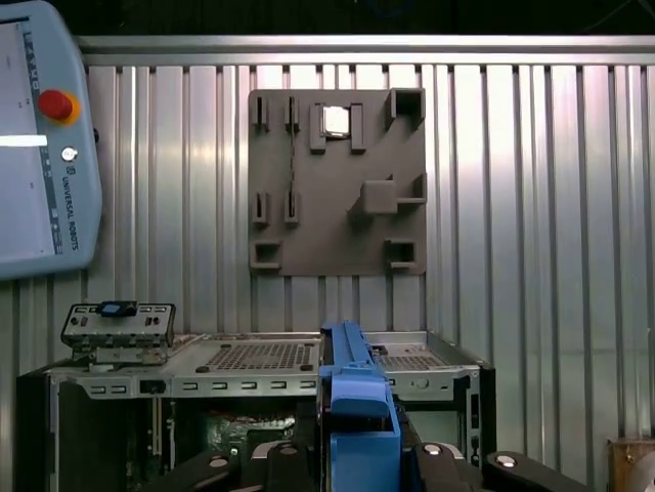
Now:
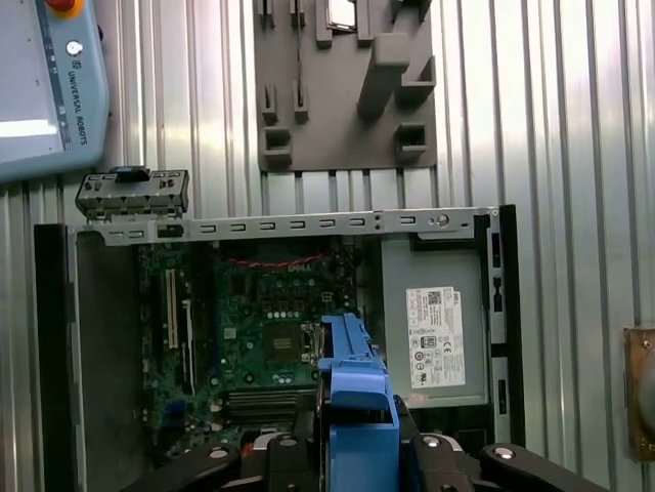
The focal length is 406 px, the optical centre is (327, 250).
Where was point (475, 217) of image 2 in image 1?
[455, 380]
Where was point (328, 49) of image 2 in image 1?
[321, 155]
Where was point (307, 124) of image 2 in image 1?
[298, 229]
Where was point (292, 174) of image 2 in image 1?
[281, 278]
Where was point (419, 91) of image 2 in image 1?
[410, 205]
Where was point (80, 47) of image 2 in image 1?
[75, 153]
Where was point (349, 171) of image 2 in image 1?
[338, 276]
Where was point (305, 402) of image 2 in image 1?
on the gripper
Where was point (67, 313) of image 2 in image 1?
[46, 463]
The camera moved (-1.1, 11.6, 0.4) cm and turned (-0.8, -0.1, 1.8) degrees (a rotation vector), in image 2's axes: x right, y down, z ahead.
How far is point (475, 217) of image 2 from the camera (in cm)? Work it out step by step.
Same point in image 1: (455, 380)
Lens distortion: small
Corrected for the turn = (455, 380) rotated by (0.8, 0.1, -1.8) degrees = (459, 370)
Disparity in y = 370 − 217 = 153 px
Pixels from centre = 370 − 250 = 120 px
Depth = (focal length × move down − pixels from centre × move ahead) / disparity = (406 × 11.6 − 120 × 0.4) / 153 = (4709.6 − 48) / 153 = 4661.6 / 153 = 30.5 cm
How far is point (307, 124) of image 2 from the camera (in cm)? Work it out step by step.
Same point in image 1: (298, 229)
Lens distortion: small
Corrected for the turn = (298, 229) rotated by (0.8, 0.1, -1.8) degrees = (298, 224)
Disparity in y = 224 − 124 = 100 px
Pixels from centre = 224 − 250 = -26 px
Depth = (focal length × move down − pixels from centre × move ahead) / disparity = (406 × 11.6 − (-26) × 0.4) / 100 = (4709.6 − (-10.4)) / 100 = 4720 / 100 = 47.2 cm
